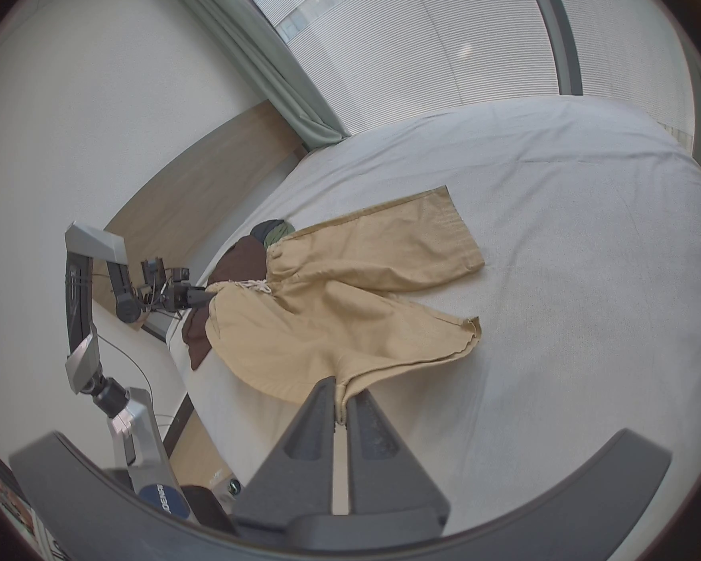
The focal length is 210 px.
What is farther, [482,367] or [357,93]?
[357,93]

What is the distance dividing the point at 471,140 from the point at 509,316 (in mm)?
563

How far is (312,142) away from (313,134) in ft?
0.24

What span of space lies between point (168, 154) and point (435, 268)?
124.1cm

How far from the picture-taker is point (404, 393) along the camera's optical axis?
232mm

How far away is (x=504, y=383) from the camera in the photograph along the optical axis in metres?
0.18

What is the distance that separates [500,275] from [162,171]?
1265mm

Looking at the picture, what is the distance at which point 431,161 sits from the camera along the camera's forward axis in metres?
0.51

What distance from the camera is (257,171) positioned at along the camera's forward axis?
1.05m

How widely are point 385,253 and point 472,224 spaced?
0.539 ft

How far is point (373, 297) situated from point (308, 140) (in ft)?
4.28

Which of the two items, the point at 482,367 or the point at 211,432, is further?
the point at 211,432

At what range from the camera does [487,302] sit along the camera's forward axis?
245 mm

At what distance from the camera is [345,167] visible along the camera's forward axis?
0.77 m

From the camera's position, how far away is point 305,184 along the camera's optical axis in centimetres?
85.8

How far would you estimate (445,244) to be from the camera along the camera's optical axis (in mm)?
320

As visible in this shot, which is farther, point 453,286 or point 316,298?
point 316,298

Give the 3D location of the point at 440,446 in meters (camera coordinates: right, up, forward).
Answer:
(0.098, -0.178, 0.178)

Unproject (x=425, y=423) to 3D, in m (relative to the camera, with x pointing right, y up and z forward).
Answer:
(0.086, -0.161, 0.201)

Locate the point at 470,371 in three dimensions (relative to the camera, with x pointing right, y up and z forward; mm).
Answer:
(140, -105, 211)

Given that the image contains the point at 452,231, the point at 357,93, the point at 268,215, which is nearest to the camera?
the point at 452,231

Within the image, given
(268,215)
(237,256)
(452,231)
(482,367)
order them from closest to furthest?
(482,367), (452,231), (237,256), (268,215)

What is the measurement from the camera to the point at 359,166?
706 mm
